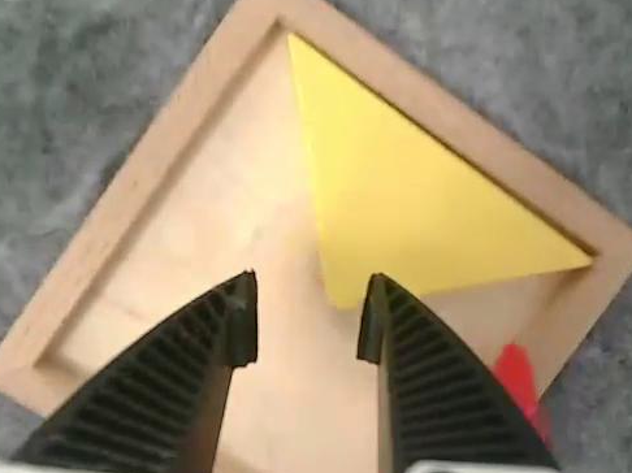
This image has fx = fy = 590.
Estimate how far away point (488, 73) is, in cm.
15.3
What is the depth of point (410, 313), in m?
0.113
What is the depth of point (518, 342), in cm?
15.6
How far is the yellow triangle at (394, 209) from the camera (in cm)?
14.8
